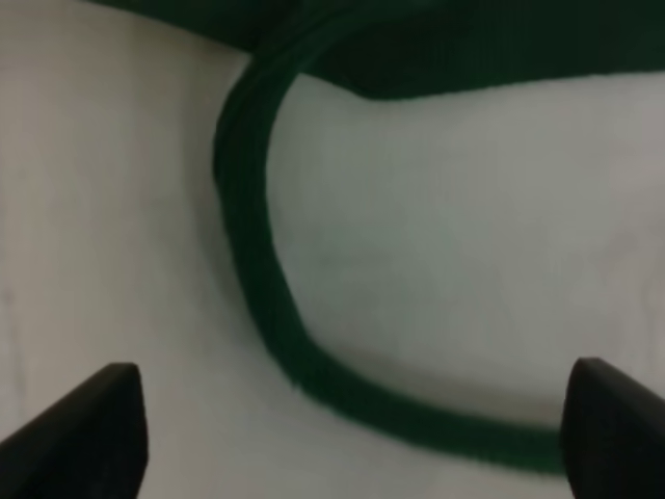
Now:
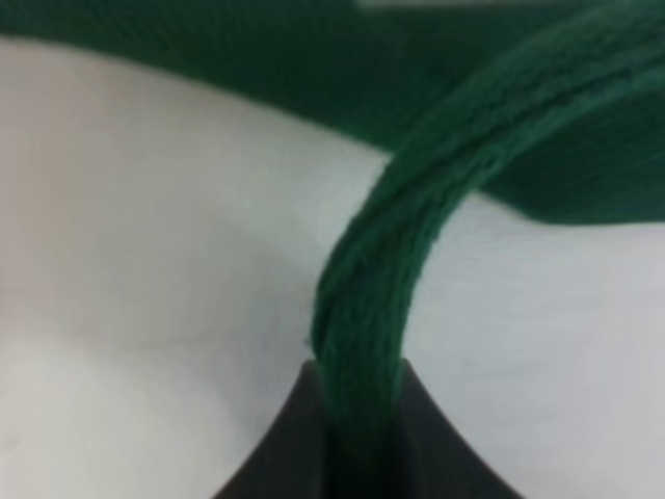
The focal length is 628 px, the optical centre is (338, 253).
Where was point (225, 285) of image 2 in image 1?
[196, 180]
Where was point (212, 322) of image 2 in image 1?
[188, 209]
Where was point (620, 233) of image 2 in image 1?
[469, 127]
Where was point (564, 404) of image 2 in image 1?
[445, 256]
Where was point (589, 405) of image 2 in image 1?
[462, 256]
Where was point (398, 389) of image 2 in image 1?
on the gripper
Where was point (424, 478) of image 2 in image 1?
on the gripper
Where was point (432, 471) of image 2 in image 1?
on the gripper
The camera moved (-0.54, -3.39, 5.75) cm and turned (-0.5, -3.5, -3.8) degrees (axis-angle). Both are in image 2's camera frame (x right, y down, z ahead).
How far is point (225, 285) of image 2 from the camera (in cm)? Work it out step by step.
Same point in image 1: (196, 180)
Lens distortion: small
Without the rotation = (196, 180) rotated by (0.5, 3.5, 3.8) degrees = (241, 167)
Disparity in y = 167 - 285 = -118 px
Pixels from centre = 167 - 253 = -86 px
Depth = (focal length × move down - pixels from centre × move ahead) / disparity = (628 × (-3.39) - (-86) × 5.75) / (-118) = (-2128.92 - (-494.5)) / (-118) = -1634.42 / (-118) = 13.9 cm
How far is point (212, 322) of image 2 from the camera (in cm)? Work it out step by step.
Same point in image 1: (188, 209)
Lens distortion: small
Without the rotation = (188, 209) rotated by (0.5, 3.5, 3.8) degrees = (231, 196)
Disparity in y = 196 - 322 = -126 px
Pixels from centre = 196 - 253 = -57 px
Depth = (focal length × move down - pixels from centre × move ahead) / disparity = (628 × (-3.39) - (-57) × 5.75) / (-126) = (-2128.92 - (-327.75)) / (-126) = -1801.17 / (-126) = 14.3 cm
